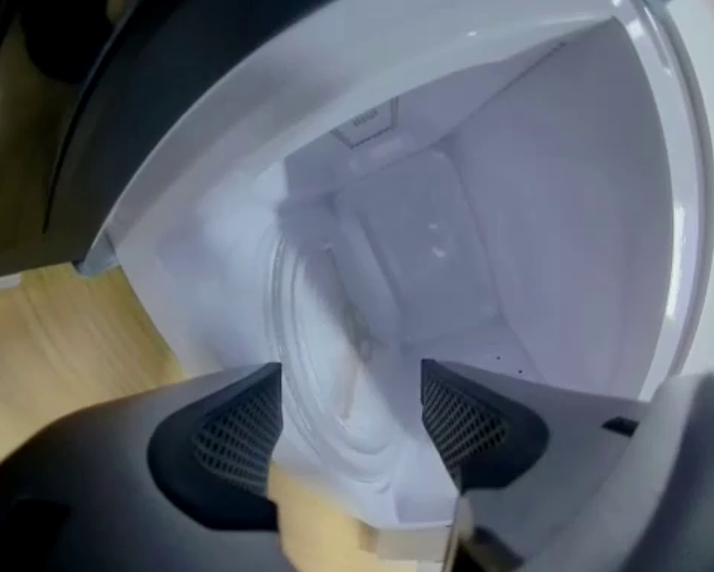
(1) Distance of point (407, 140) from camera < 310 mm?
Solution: yes
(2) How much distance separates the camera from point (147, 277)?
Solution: Around 72 mm.
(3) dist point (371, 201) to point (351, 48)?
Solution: About 273 mm, straight-line.
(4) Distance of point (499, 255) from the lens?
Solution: It's 260 mm away.
